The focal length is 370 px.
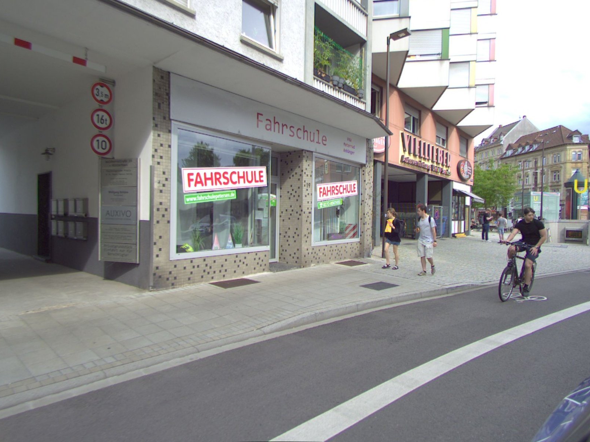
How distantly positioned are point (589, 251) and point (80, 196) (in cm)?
2123

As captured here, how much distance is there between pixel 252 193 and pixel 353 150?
378 centimetres

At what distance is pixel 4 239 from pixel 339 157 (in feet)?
39.1

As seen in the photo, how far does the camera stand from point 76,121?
27.3ft

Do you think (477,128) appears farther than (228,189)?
Yes

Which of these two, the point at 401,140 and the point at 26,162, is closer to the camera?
the point at 26,162

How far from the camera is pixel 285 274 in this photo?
26.8ft

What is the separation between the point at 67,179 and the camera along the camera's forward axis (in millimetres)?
8712

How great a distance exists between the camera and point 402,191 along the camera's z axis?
25469 mm

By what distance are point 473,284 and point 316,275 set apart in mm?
3752

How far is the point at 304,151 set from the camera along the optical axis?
30.8 ft

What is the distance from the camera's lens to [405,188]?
83.2 ft

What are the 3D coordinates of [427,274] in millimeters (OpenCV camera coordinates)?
(3341, 1299, 9352)

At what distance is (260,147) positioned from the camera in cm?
883

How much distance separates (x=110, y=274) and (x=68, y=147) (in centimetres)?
360

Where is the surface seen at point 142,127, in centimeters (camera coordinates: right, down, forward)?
(-273, -160, 642)

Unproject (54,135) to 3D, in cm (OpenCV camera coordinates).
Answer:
(-623, -214, 927)

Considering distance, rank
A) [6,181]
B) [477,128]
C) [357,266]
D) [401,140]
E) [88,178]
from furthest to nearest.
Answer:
1. [477,128]
2. [401,140]
3. [6,181]
4. [357,266]
5. [88,178]

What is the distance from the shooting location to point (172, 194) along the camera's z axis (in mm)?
6460

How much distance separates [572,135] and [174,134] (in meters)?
85.7

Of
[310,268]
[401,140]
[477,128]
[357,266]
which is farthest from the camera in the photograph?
[477,128]

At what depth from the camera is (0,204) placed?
1299 centimetres

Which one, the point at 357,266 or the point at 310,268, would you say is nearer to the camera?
the point at 310,268
